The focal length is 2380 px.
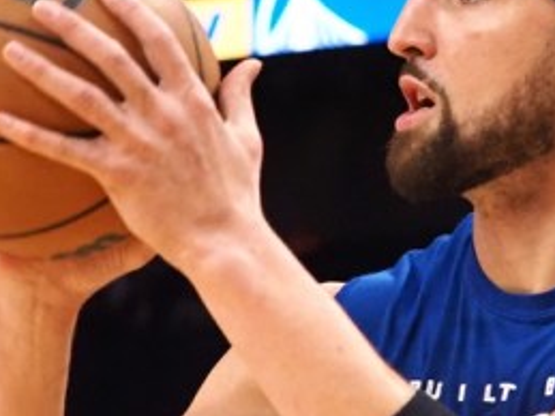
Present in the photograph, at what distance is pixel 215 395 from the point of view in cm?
296

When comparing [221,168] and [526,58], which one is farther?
[526,58]

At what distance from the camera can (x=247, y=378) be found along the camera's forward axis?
2.95m

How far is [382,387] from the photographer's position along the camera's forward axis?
2224 millimetres

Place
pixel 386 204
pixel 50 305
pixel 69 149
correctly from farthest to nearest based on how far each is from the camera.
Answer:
1. pixel 386 204
2. pixel 50 305
3. pixel 69 149

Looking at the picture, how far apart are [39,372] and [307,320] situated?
510 mm

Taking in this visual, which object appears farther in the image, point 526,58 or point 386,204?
point 386,204

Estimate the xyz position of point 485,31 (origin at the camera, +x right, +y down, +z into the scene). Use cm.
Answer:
(24, -20, 270)

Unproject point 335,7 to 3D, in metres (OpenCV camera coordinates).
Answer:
(0.49, -1.69, 20.13)

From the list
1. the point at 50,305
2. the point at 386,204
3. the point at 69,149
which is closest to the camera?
the point at 69,149

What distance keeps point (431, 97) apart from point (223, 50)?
1761 cm

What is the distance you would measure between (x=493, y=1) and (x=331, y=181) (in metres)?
22.5

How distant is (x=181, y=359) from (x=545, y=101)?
62.3 ft

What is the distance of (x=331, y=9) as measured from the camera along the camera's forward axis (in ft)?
66.2

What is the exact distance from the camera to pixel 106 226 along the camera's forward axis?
95.7 inches

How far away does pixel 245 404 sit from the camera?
2.94 m

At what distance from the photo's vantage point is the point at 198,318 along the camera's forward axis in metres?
22.7

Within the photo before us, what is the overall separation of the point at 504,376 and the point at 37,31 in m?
0.72

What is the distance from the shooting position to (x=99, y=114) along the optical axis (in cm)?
217

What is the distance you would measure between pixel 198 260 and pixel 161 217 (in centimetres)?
5

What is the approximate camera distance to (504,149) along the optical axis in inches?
106

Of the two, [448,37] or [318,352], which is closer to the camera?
[318,352]

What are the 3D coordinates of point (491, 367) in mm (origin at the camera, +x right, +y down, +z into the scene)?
(244, 182, 2698)
